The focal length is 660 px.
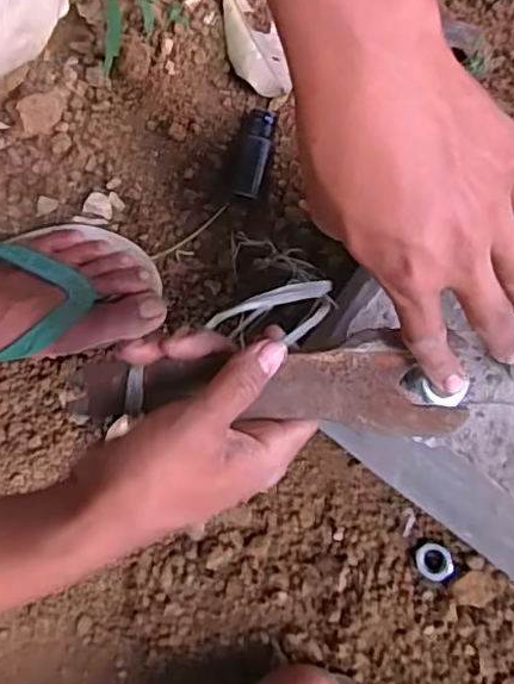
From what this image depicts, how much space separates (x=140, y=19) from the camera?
52.7 cm

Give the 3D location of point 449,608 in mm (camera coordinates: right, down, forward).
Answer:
(134, 180, 505)

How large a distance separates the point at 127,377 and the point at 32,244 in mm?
190

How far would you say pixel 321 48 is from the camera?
0.22 meters

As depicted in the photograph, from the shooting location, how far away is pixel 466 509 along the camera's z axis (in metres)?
0.40

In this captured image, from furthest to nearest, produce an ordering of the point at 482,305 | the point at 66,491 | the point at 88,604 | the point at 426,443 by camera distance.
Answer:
the point at 88,604
the point at 426,443
the point at 66,491
the point at 482,305

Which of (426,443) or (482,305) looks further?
(426,443)

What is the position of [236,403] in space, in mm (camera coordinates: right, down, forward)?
(-11, 27, 335)

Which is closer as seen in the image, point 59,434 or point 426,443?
point 426,443

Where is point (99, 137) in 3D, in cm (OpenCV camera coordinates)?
(-12.7, -16.7, 51.1)

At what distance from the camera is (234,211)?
20.65 inches

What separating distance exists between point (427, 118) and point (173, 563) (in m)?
0.39

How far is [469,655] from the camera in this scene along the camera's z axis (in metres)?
0.51

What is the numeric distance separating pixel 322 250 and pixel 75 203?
20.1 cm

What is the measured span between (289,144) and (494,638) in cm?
39.2

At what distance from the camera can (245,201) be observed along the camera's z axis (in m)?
0.53

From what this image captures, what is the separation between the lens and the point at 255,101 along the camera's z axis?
0.53 meters

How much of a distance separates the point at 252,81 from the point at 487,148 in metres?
0.31

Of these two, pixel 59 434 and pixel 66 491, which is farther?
pixel 59 434

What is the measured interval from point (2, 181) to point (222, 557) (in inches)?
13.24

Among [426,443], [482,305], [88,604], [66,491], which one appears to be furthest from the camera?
[88,604]

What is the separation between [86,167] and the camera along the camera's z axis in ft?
1.69

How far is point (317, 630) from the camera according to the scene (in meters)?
0.51
